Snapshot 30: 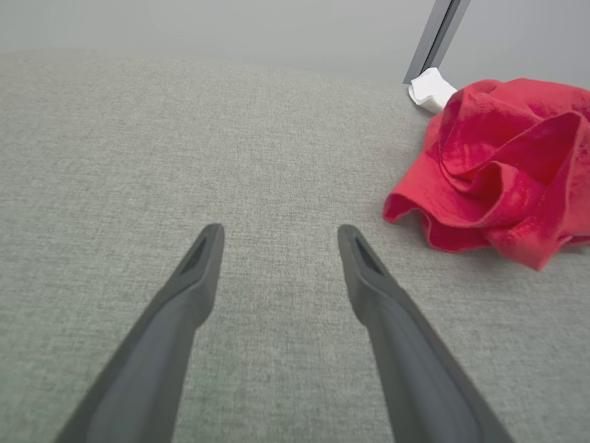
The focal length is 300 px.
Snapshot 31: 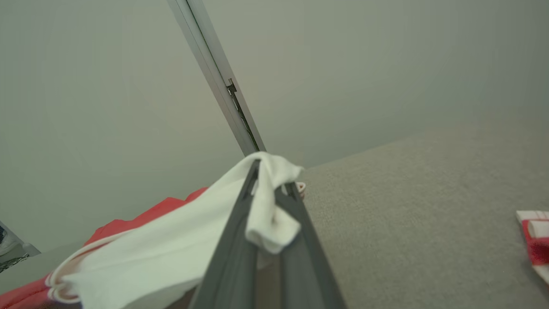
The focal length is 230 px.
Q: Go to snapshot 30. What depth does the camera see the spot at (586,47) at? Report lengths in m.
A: That's 0.588 m.
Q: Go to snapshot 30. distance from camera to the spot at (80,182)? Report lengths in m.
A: About 0.165 m from the camera.
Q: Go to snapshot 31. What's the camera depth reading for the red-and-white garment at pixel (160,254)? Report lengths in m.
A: The camera is 0.108 m from the red-and-white garment at pixel (160,254).
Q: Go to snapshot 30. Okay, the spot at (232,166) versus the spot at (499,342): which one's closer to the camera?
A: The spot at (499,342) is in front.
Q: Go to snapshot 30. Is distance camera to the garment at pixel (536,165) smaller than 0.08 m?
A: No
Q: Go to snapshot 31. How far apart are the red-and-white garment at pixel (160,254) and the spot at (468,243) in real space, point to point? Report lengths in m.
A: Best guess: 0.226 m.
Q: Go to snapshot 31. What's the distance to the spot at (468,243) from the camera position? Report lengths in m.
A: Approximately 0.185 m.
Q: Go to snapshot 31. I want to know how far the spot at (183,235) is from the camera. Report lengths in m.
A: The camera is 0.110 m from the spot at (183,235).
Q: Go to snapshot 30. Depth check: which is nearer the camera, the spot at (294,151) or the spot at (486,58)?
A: The spot at (294,151) sits closer.
